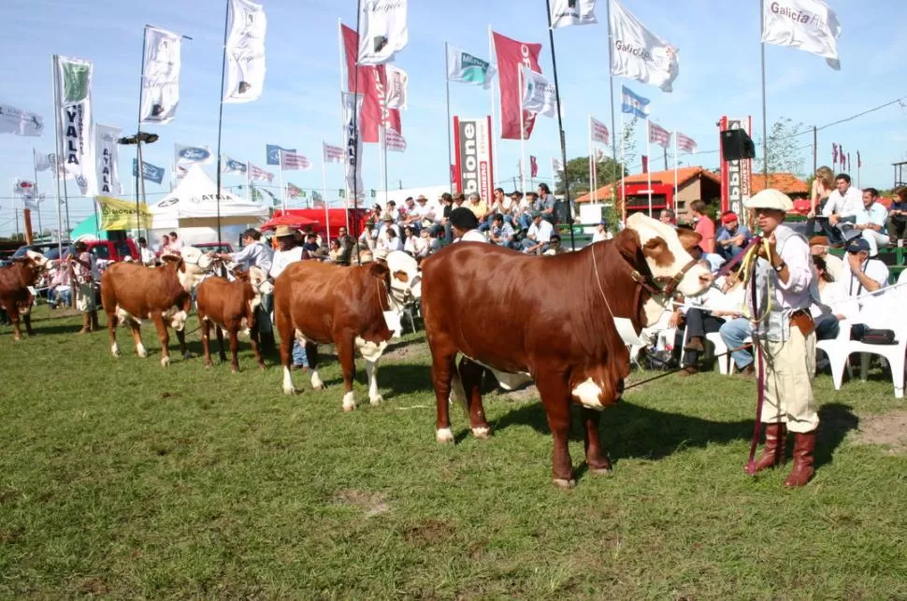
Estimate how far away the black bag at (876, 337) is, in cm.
753.5
